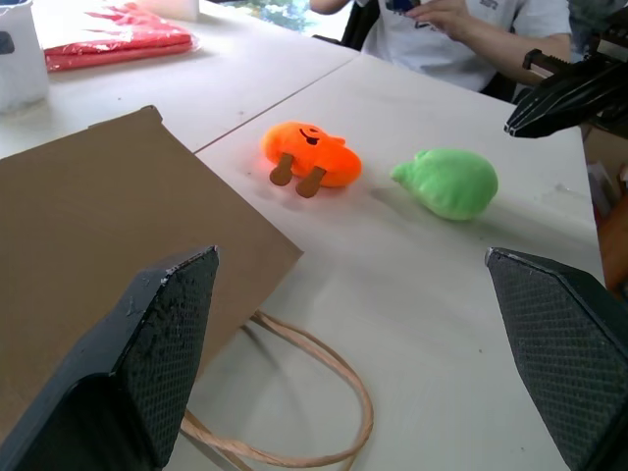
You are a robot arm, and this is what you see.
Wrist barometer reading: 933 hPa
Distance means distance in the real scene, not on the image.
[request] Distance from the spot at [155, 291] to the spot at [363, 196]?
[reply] About 31.9 cm
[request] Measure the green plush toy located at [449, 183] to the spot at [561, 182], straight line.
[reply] About 23.4 cm
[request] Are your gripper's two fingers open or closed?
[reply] Your gripper's fingers are open, with a wide gap between them.
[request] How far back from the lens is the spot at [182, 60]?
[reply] About 54.5 cm
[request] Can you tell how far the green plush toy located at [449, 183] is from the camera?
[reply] About 34.3 cm
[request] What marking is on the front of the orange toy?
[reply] A simple dark smiling face
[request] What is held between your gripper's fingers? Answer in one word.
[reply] Nothing
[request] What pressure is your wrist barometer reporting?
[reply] Your wrist barometer is reporting 933 hPa.
